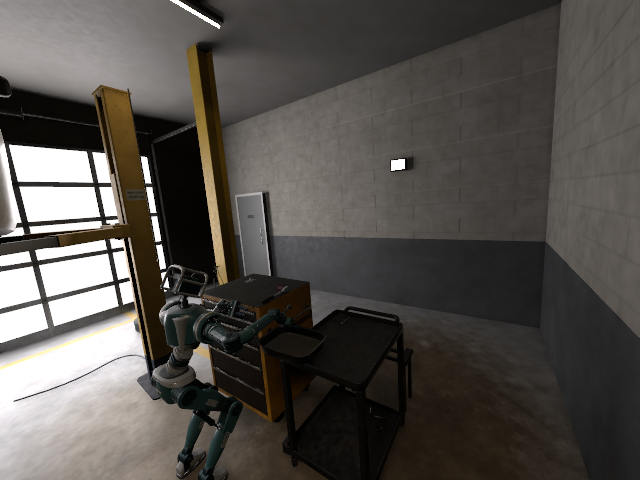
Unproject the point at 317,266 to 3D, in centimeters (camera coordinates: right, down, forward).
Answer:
(-4.9, 52.1, 495.9)

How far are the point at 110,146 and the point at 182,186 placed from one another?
3.268m

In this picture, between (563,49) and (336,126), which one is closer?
(563,49)

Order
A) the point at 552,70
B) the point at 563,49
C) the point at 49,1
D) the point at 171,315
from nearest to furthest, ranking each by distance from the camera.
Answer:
1. the point at 171,315
2. the point at 49,1
3. the point at 563,49
4. the point at 552,70

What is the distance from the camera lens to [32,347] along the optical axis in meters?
3.610

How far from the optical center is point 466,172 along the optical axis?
10.862 feet

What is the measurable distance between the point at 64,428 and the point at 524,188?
521.7cm

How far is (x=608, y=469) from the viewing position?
1.284m

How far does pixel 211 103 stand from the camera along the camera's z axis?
307.7 cm

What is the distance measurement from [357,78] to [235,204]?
3.756m

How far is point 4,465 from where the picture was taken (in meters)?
1.875

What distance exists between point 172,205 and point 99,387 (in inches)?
141.13

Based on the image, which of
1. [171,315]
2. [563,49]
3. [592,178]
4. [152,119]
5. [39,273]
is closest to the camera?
[171,315]

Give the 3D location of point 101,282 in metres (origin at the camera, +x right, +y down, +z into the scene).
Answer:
(-3.833, 0.746, 4.422)

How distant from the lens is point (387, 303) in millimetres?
4207

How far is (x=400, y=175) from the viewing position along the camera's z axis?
12.426 ft

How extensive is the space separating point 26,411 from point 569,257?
16.587 ft

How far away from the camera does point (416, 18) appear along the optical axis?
8.766ft

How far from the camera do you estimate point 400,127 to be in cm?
367.4

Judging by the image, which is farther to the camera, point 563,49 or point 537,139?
point 537,139

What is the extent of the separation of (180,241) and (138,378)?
129.17 inches

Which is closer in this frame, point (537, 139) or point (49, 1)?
point (49, 1)

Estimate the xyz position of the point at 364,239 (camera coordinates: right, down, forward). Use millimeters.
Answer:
(758, -9, 4293)
